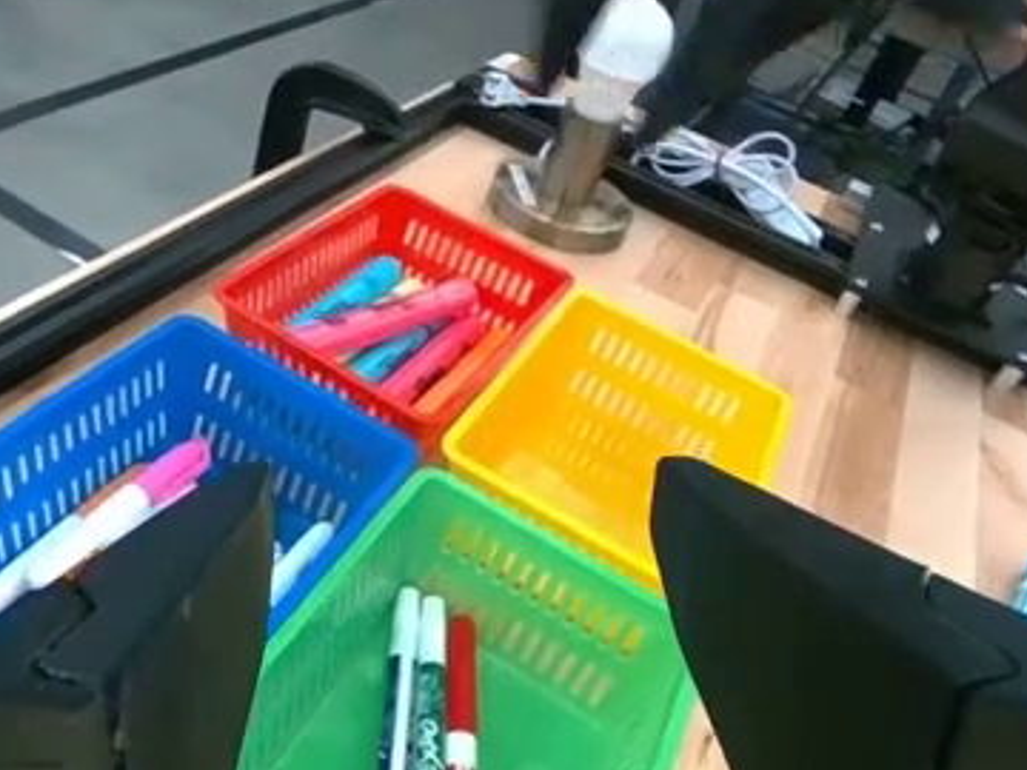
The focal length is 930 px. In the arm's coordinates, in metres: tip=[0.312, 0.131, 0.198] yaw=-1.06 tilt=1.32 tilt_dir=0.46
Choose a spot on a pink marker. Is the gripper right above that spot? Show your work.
Pink marker: at (455, 295)
Spot straight below the gripper: below the picture
Offset right in the picture ~ 0.054 m
Offset up in the picture ~ 0.326 m
Picture right, in the arm's axes = (cos(yaw), sin(yaw)) = (cos(-1.06), sin(-1.06)) = (0.489, -0.872)
Picture up, in the arm's axes = (-sin(yaw), cos(yaw)) = (0.872, 0.489)
Move = offset right * picture right + offset up * picture up = 0.054 * (0.489, -0.872) + 0.326 * (0.872, 0.489) = (0.311, 0.112) m
Goal = tip + move = (0.312, 0.131) + (0.311, 0.112) = (0.623, 0.243) m
Length of the move = sqrt(0.311**2 + 0.112**2) = 0.331 m
Lined up (within 0.02 m)? 0.331 >= 0.02, so no
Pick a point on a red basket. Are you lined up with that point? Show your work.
Red basket: at (392, 223)
Spot straight below the gripper: below the picture
Offset right in the picture ~ 0.020 m
Offset up in the picture ~ 0.373 m
Picture right, in the arm's axes = (cos(yaw), sin(yaw)) = (cos(-1.06), sin(-1.06)) = (0.489, -0.872)
Picture up, in the arm's axes = (-sin(yaw), cos(yaw)) = (0.872, 0.489)
Move = offset right * picture right + offset up * picture up = 0.020 * (0.489, -0.872) + 0.373 * (0.872, 0.489) = (0.335, 0.165) m
Goal = tip + move = (0.312, 0.131) + (0.335, 0.165) = (0.647, 0.296) m
Length of the move = sqrt(0.335**2 + 0.165**2) = 0.373 m
Lined up (within 0.02 m)? 0.373 >= 0.02, so no
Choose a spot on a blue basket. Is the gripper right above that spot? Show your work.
Blue basket: at (184, 389)
Spot straight below the gripper: below the picture
Offset right in the picture ~ -0.065 m
Offset up in the picture ~ 0.223 m
Picture right, in the arm's axes = (cos(yaw), sin(yaw)) = (cos(-1.06), sin(-1.06)) = (0.489, -0.872)
Picture up, in the arm's axes = (-sin(yaw), cos(yaw)) = (0.872, 0.489)
Move = offset right * picture right + offset up * picture up = -0.065 * (0.489, -0.872) + 0.223 * (0.872, 0.489) = (0.163, 0.166) m
Goal = tip + move = (0.312, 0.131) + (0.163, 0.166) = (0.475, 0.297) m
Length of the move = sqrt(0.163**2 + 0.166**2) = 0.233 m
Lined up (within 0.02 m)? 0.233 >= 0.02, so no
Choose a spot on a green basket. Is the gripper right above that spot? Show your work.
Green basket: at (583, 674)
Spot straight below the gripper: below the picture
Offset right in the picture ~ 0.096 m
Offset up in the picture ~ 0.127 m
Picture right, in the arm's axes = (cos(yaw), sin(yaw)) = (cos(-1.06), sin(-1.06)) = (0.489, -0.872)
Picture up, in the arm's axes = (-sin(yaw), cos(yaw)) = (0.872, 0.489)
Move = offset right * picture right + offset up * picture up = 0.096 * (0.489, -0.872) + 0.127 * (0.872, 0.489) = (0.158, -0.022) m
Goal = tip + move = (0.312, 0.131) + (0.158, -0.022) = (0.470, 0.109) m
Length of the move = sqrt(0.158**2 + (-0.022)**2) = 0.160 m
Lined up (within 0.02 m)? 0.160 >= 0.02, so no
